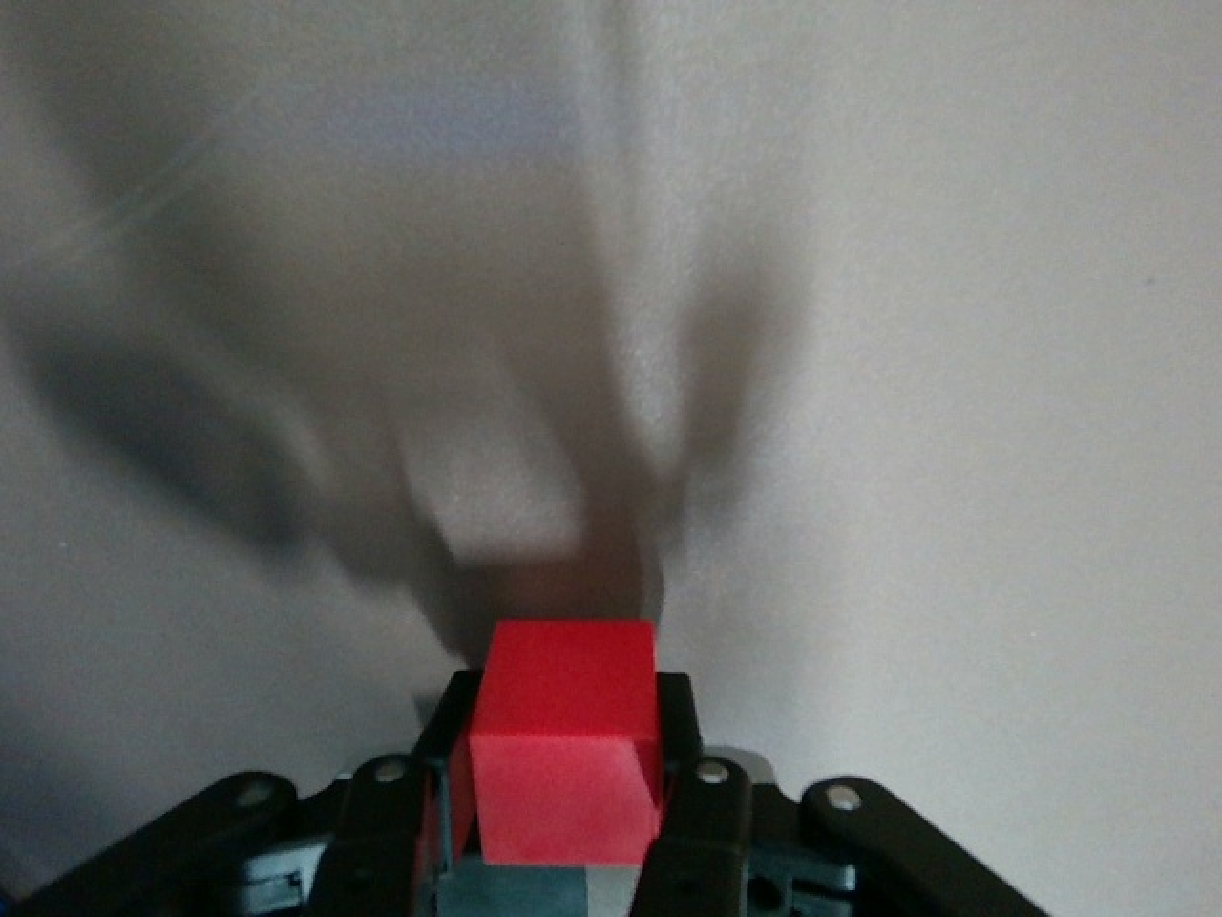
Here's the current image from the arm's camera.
- the red cube at (562, 736) measured width: 3.3cm
